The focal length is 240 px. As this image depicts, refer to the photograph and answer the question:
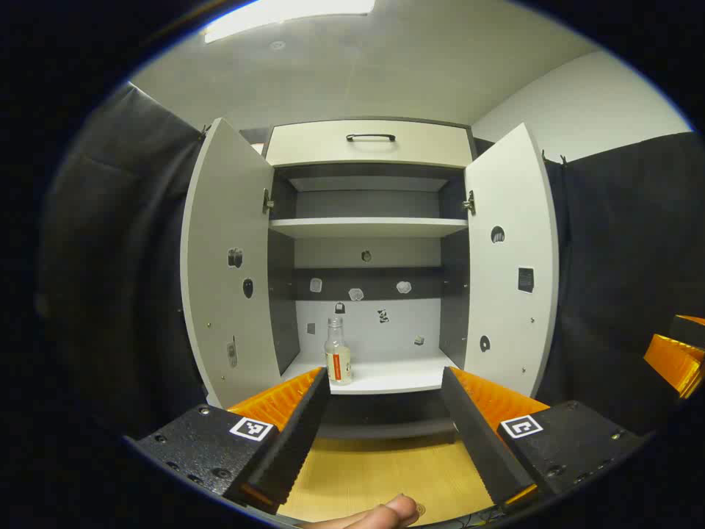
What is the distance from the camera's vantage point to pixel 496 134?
5.442 ft

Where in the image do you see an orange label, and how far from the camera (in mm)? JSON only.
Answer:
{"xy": [337, 357], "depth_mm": 489}

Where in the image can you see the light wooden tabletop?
(379, 473)

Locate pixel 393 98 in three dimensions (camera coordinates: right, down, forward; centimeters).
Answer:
(31.4, -181.3, 170.0)

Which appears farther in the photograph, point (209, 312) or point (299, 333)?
point (299, 333)

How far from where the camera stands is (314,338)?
742 mm

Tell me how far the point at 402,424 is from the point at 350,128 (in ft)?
2.99

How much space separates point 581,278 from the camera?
2.196ft

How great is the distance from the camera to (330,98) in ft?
5.71

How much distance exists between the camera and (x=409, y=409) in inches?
23.65

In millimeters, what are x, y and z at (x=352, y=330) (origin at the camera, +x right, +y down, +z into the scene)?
(-5, 241, 734)

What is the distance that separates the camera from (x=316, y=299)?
0.74 metres

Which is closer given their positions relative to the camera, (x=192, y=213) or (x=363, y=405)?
(x=192, y=213)

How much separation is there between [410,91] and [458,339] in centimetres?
229.0

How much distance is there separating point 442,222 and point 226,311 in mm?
472

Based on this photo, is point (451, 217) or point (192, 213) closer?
point (192, 213)

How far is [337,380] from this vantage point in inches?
19.37

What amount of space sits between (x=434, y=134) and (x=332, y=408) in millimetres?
944

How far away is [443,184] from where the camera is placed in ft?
2.03
